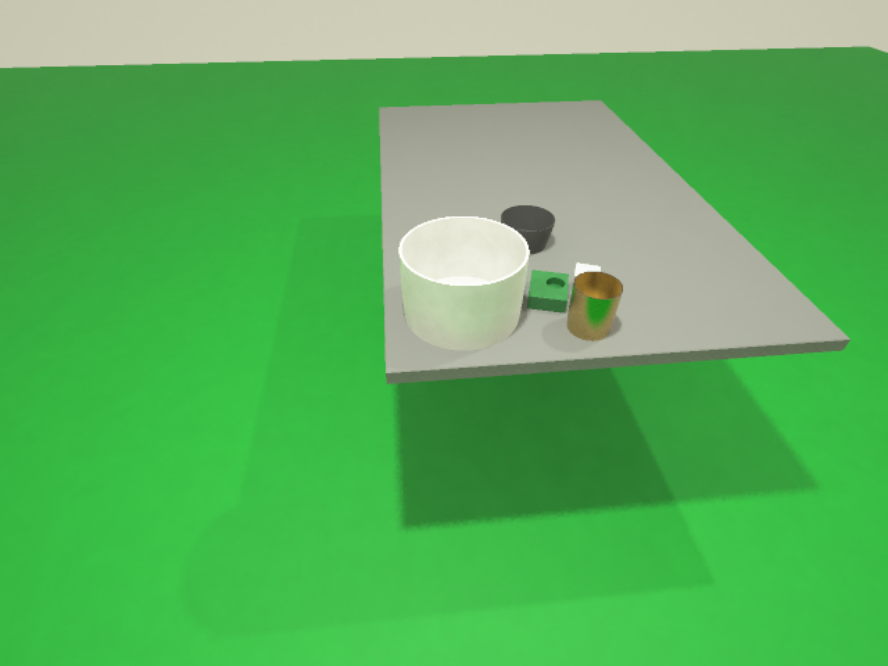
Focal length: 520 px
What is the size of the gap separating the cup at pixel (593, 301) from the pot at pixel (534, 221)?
~19.9 centimeters.
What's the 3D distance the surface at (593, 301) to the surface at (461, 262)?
~28.5 centimeters.
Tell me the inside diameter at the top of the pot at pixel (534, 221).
~11.5 centimeters.
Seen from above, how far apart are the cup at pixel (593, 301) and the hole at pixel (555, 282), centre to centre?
~10.6 centimeters.
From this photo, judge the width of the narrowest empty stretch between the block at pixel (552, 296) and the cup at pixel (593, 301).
~1.3 centimeters.
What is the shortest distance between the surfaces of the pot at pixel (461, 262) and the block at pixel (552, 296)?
~1.5 centimeters.
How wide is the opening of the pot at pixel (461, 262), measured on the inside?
~21.2 centimeters.
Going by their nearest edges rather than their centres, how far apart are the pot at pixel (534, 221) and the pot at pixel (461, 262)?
~11.6 centimeters.
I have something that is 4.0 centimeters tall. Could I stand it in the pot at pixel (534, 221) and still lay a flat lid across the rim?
Yes.
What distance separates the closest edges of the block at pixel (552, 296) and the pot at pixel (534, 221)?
~9.3 centimeters.
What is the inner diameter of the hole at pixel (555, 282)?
~3.6 centimeters.
